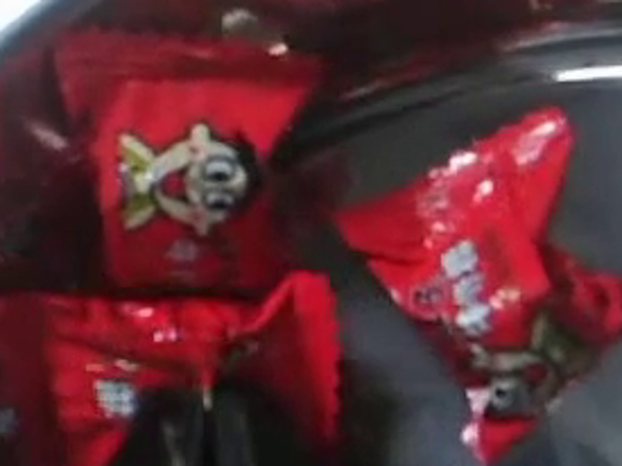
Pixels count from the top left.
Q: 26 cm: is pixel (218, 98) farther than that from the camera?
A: Nope
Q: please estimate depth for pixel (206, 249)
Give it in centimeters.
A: 12.2 cm
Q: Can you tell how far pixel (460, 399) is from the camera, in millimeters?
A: 133 mm
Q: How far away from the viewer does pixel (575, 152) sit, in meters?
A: 0.135 m
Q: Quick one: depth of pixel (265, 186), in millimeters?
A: 121 mm
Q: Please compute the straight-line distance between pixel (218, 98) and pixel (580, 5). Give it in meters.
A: 0.044 m
